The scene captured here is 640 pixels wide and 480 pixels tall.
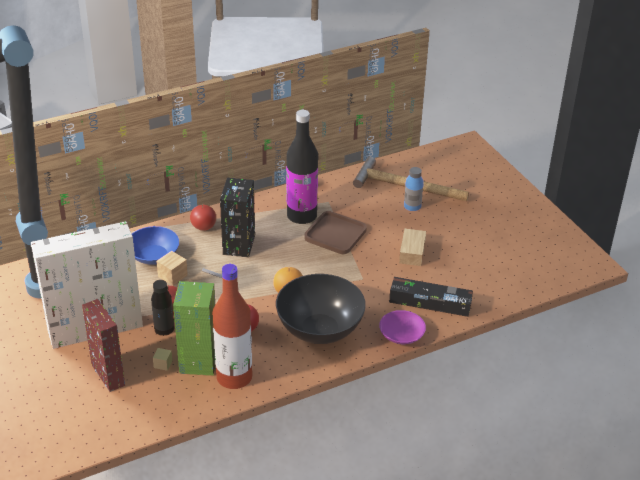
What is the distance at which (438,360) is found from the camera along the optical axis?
367.6cm

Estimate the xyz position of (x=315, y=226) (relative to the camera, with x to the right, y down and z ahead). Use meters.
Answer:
(-0.011, -0.033, 2.759)

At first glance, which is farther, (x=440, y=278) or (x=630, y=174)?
(x=630, y=174)

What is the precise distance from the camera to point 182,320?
2.271 metres

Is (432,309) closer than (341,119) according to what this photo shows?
Yes

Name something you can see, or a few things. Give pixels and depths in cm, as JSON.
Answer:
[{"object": "bottle", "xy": [413, 190], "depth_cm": 277.7}, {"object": "block", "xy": [162, 359], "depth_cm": 236.1}]

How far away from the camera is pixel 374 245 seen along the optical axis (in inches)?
106.75

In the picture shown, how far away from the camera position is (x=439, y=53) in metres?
5.212

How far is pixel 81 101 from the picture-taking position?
15.889 feet

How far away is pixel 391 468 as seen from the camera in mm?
3327

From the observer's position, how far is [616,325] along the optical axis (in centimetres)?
381.9

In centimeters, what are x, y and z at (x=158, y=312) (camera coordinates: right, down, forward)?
(-34.9, 15.7, 241.6)

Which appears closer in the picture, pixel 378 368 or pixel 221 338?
pixel 221 338

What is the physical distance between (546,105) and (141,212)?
2372mm

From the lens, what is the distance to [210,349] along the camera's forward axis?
231.9 centimetres

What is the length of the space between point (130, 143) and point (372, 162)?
640 millimetres

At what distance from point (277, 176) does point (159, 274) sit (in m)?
0.752

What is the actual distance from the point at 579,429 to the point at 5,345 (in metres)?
1.842
